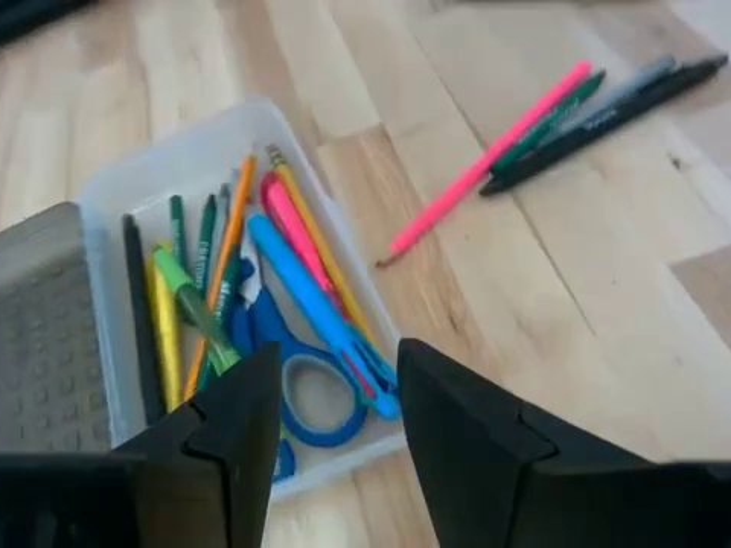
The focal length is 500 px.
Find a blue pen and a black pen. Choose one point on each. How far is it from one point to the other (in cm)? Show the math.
Blue pen: pixel (370, 372), depth ≈ 22.0 cm
Black pen: pixel (684, 78), depth ≈ 25.5 cm
Offset in the image plane ≈ 22.5 cm
Depth offset = 25.5 − 22.0 = 3.5 cm
Straight-line distance = √(offset in the image plane² + depth offset²) = √(22.5² + 3.5²) = 22.8 cm
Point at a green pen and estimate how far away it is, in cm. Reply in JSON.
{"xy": [579, 96], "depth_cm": 27.2}
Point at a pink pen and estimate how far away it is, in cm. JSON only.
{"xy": [282, 212], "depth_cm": 28.0}
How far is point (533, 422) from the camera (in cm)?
6.7
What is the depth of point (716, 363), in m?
0.20
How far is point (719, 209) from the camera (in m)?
0.23
